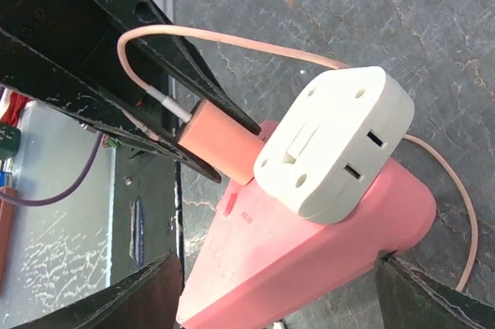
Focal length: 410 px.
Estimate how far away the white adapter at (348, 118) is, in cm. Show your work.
Physical size ≈ 5.4 cm
Edge pixels: (288, 207), (382, 69)
Size in the image = √((382 − 288)² + (207 − 69)²) = 167 px
Distance from the camera = focal length × physical size ÷ size in the image = 410 × 5.4 ÷ 167 = 13.3 cm
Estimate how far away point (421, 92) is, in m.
0.26
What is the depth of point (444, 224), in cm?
22.4
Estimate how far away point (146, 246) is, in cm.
41.3
